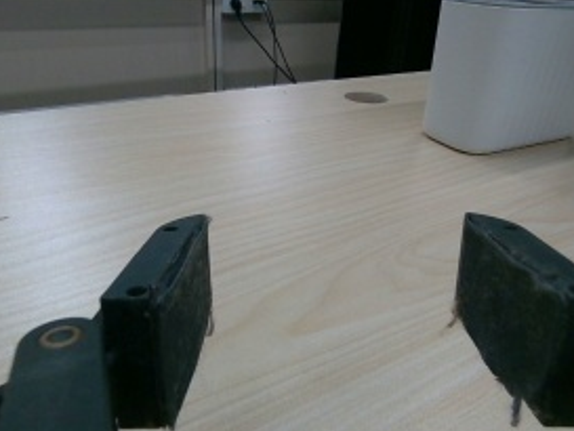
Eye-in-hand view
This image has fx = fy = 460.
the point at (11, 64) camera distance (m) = 1.342
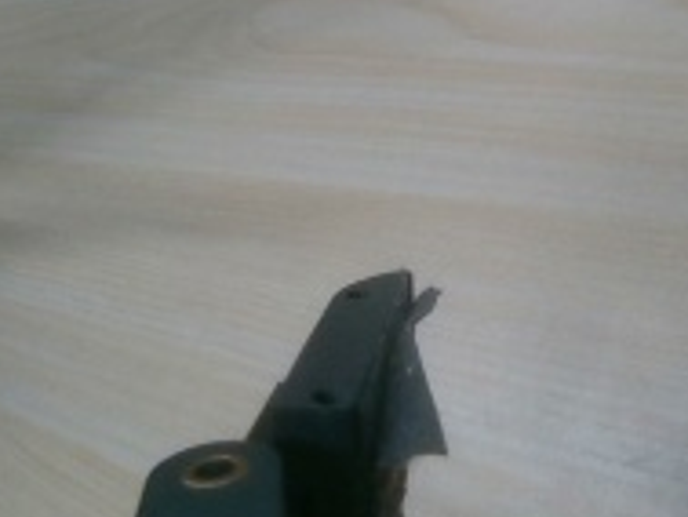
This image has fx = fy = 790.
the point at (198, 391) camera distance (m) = 0.193
